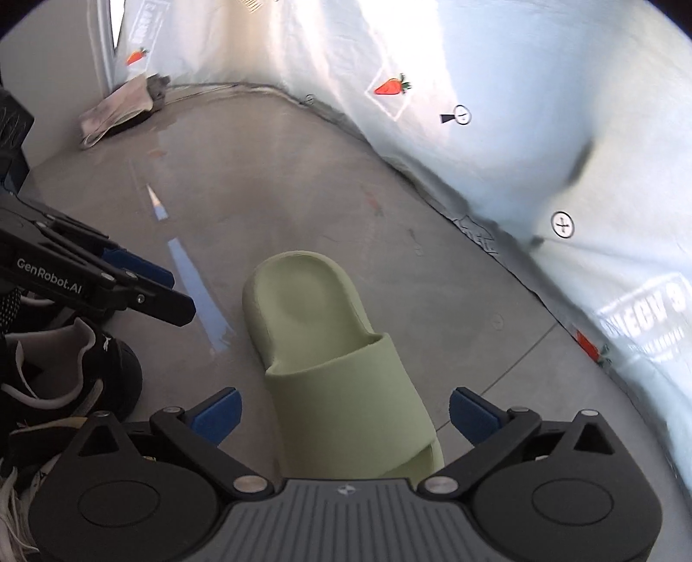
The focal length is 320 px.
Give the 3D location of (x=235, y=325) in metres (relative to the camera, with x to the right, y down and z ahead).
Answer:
(-0.097, 0.010, 0.276)

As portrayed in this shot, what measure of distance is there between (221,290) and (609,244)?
39.0cm

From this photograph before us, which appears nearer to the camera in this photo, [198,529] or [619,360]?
[198,529]

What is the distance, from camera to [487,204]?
14.35 inches

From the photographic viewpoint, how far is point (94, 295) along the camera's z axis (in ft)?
0.371

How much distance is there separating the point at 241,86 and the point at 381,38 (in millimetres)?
525

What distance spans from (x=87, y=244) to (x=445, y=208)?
399 mm

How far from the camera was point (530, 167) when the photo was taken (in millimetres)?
286

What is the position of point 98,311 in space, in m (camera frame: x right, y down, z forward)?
(-0.115, -0.001, 0.119)

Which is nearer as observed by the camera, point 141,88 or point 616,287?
point 616,287

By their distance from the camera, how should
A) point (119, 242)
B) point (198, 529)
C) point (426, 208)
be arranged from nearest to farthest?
point (198, 529) → point (119, 242) → point (426, 208)

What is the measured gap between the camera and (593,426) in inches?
2.67

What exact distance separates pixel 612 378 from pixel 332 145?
533 millimetres

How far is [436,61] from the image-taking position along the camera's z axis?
30.6 centimetres

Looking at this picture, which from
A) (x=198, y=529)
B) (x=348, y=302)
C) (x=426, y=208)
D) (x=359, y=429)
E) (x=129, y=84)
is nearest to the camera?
(x=198, y=529)

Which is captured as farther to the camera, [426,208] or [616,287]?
[426,208]

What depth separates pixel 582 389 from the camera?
0.877ft

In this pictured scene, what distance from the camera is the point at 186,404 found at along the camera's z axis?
229 millimetres

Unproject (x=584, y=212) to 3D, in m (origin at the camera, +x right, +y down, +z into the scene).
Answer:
(0.243, -0.104, 0.249)

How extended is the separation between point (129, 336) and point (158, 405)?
0.080 m

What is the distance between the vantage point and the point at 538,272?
33.5 centimetres

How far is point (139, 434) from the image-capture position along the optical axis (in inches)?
2.92

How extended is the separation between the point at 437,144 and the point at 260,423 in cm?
40.3
